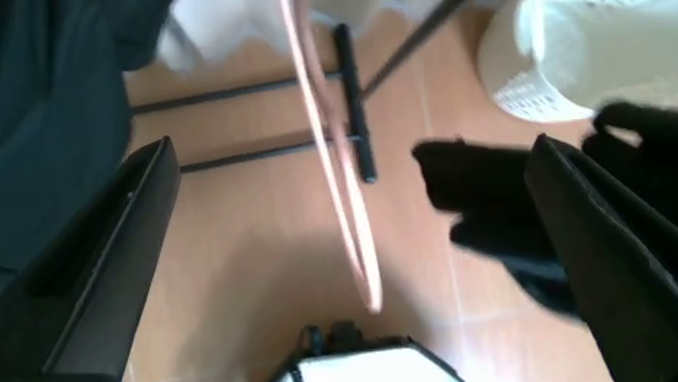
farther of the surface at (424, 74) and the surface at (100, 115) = The surface at (424, 74).
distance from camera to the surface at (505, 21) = 1.1 m.
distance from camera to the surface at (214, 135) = 1.2 m.
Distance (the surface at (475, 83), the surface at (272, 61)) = 0.6 m.
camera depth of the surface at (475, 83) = 1.3 m.
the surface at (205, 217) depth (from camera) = 1.2 m.
